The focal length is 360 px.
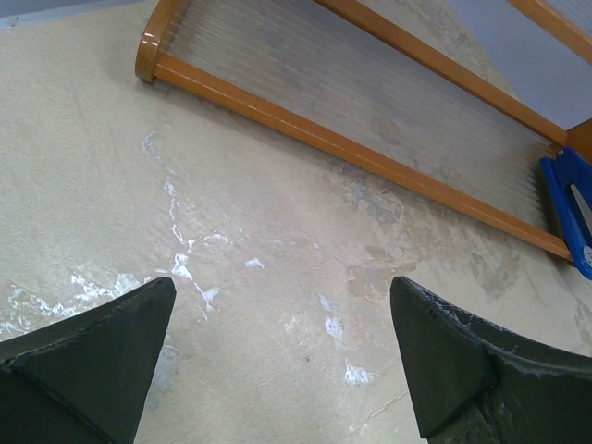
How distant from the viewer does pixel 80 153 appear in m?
0.22

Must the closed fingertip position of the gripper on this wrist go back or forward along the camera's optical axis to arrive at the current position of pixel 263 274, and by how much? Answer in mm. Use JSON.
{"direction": "forward", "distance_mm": 99}

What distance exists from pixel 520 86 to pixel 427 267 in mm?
358

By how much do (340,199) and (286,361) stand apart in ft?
0.44

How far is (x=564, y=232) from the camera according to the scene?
38.4cm

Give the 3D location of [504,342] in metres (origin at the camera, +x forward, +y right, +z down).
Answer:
(0.080, 0.046, 0.026)

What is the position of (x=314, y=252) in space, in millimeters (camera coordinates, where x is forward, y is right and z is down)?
(270, 10, 21)

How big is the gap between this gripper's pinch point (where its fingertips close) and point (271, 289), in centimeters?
10.1

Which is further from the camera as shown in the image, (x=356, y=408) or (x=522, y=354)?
(x=356, y=408)

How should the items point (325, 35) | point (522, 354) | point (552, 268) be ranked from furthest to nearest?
point (552, 268)
point (325, 35)
point (522, 354)

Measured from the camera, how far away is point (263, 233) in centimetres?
25.7

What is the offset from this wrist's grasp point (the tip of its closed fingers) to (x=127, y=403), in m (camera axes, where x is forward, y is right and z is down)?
(-0.042, -0.043, 0.028)

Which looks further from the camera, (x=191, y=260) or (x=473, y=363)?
(x=191, y=260)

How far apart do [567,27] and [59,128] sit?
314mm

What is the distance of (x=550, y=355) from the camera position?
7.1 centimetres

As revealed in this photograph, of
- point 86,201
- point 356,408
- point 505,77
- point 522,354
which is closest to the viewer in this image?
point 522,354

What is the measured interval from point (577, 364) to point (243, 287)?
19.7 cm

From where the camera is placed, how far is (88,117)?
0.754 feet

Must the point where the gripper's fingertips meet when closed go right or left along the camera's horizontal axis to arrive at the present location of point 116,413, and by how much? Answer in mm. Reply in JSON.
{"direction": "left", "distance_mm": 43}

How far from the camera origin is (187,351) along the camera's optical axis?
0.21 metres

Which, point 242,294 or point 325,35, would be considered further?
point 325,35

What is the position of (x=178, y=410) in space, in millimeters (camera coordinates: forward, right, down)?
(199, -68, 103)

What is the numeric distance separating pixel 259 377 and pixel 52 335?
16.0 cm

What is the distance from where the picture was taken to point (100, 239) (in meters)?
0.21

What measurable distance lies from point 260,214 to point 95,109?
12.8 cm

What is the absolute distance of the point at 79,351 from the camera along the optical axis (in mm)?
82

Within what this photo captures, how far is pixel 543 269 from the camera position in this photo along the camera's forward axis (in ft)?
1.27
